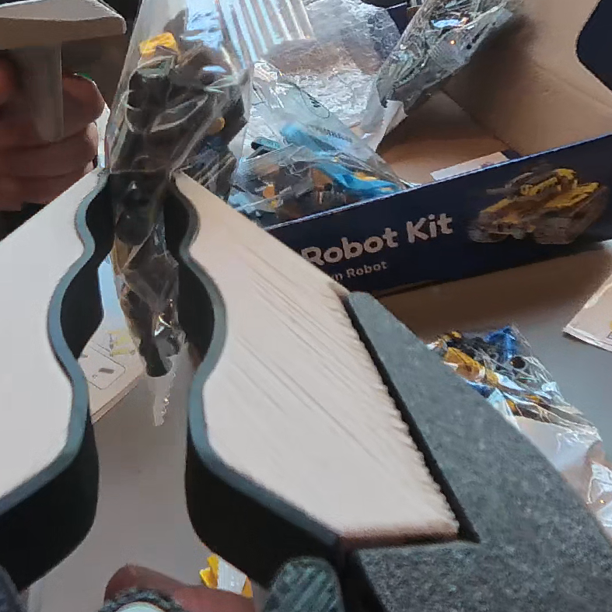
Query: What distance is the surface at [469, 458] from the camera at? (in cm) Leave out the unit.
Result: 8.1
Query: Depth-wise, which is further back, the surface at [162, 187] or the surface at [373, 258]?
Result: surface at [373, 258]
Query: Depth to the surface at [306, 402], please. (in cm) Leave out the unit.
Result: 8.3
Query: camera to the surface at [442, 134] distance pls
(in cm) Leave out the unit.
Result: 47.8
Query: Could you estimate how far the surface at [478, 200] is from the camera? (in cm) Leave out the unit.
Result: 32.4
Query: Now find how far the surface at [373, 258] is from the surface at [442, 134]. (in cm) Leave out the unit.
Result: 18.6
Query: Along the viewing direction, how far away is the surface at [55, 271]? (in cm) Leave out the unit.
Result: 9.4
